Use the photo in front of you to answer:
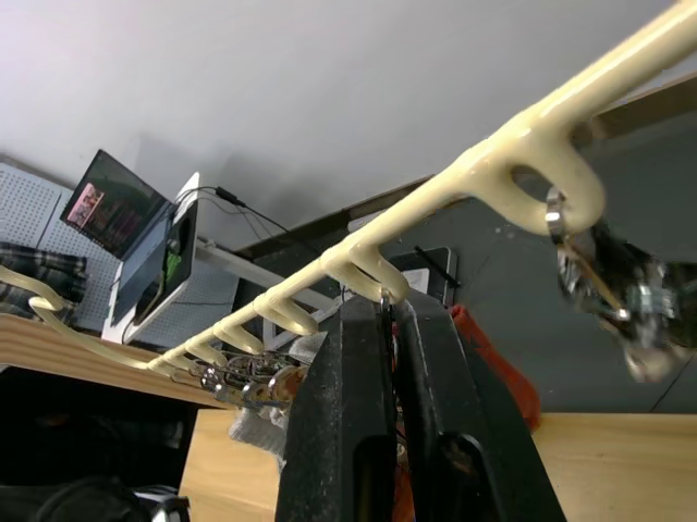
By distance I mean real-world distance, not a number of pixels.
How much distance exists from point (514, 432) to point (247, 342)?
95 mm

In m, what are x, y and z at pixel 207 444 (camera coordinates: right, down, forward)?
(-0.198, 0.258, 0.590)

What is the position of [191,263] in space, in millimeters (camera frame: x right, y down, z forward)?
(-358, 9, 958)

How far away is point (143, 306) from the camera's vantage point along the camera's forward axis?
3.453ft

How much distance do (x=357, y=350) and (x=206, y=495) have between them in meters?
0.585

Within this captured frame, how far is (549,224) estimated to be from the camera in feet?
0.234

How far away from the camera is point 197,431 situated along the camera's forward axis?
623 millimetres

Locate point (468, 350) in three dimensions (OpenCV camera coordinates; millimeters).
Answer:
(20, 15, 72)

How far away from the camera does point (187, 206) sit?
3.549 feet

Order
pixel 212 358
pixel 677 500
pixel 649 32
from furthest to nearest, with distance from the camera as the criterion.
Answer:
pixel 677 500, pixel 212 358, pixel 649 32

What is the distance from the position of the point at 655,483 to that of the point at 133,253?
1.365 meters

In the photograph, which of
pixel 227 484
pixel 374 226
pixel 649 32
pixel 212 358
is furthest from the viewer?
pixel 227 484

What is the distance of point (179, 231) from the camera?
1057mm

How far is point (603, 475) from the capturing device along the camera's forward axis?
251 millimetres

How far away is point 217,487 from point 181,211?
0.763 m

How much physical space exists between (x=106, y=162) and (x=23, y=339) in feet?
2.998

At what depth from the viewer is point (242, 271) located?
116.2 cm

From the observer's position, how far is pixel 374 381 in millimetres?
66

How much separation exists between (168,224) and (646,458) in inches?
44.95

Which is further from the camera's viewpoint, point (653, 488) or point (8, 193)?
point (8, 193)

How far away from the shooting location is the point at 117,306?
1.243 m

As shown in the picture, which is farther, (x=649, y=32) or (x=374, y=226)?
(x=374, y=226)
